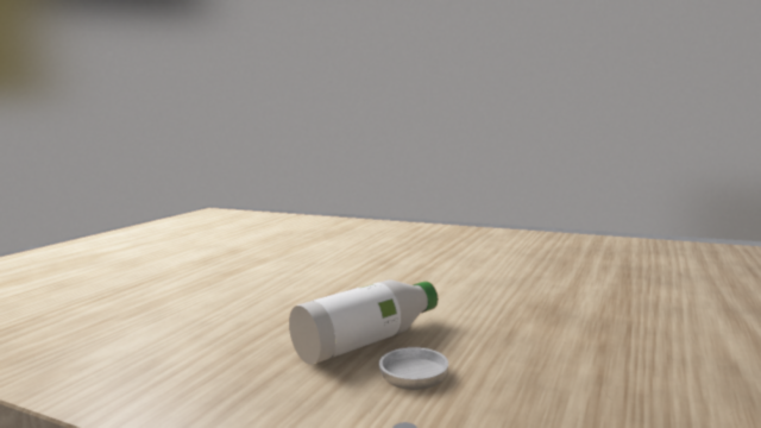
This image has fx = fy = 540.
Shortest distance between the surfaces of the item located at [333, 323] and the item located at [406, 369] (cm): 2.6
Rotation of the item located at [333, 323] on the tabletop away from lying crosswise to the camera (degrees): 39
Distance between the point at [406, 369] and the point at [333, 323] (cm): 7.0
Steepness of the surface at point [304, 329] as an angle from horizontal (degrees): 90
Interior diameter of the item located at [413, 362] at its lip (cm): 5.1
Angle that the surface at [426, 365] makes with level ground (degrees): 2
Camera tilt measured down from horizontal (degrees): 11
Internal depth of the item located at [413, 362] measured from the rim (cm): 0.8
